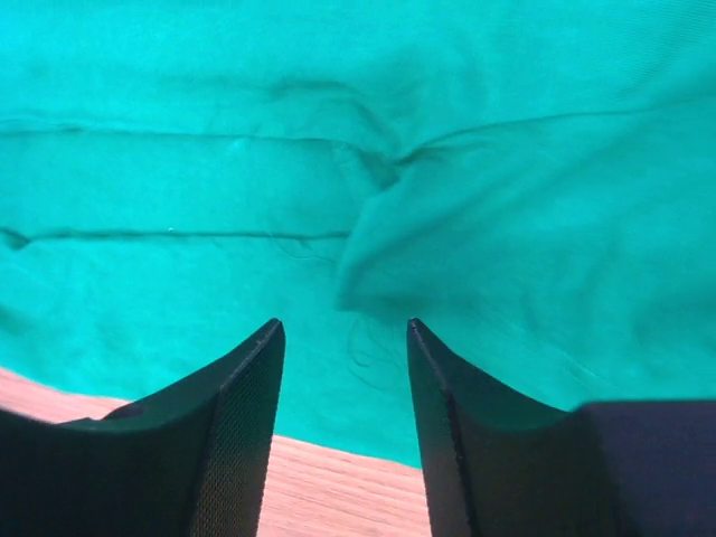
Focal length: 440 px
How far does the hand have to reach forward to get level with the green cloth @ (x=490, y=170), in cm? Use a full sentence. In the pointing direction, the distance still to close between the jaws and the green cloth @ (x=490, y=170) is 4.6 centimetres.
